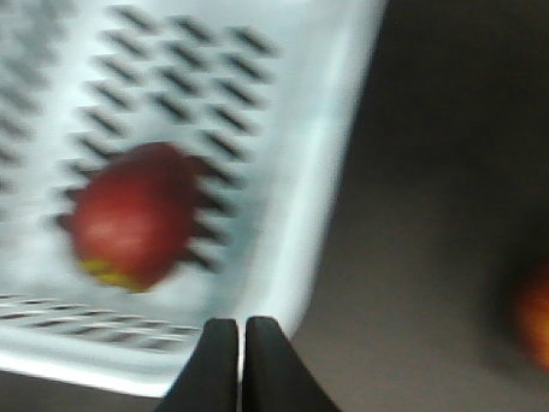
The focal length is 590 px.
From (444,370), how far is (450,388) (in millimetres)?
11

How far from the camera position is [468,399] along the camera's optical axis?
0.364 metres

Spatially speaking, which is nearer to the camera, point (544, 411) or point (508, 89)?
point (544, 411)

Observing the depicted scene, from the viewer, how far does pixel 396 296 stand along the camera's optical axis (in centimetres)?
37.7

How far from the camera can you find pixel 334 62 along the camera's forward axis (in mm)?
253

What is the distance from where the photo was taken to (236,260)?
1.225 feet

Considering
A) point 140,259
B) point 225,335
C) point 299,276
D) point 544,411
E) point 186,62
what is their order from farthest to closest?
point 186,62
point 544,411
point 140,259
point 299,276
point 225,335

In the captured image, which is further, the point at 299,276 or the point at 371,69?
the point at 371,69

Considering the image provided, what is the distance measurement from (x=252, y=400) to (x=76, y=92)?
1.126ft

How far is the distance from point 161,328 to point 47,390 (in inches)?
4.74

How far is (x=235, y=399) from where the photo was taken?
0.091 m

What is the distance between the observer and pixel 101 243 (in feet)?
0.995

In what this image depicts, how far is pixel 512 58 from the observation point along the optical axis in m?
0.412

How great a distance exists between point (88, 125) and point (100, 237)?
0.386 ft

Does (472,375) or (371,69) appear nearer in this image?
(472,375)

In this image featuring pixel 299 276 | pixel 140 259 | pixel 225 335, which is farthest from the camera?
pixel 140 259

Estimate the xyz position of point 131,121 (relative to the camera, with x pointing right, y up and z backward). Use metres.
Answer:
(-0.096, 0.057, -0.394)

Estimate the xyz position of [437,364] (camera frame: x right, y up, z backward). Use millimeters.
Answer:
(99, -97, -369)

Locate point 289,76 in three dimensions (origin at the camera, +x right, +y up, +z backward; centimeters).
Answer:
(1.0, 8.7, -40.2)

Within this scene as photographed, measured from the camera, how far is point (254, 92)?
400 millimetres

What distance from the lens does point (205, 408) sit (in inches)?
3.18

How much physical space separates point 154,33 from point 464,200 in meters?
0.235
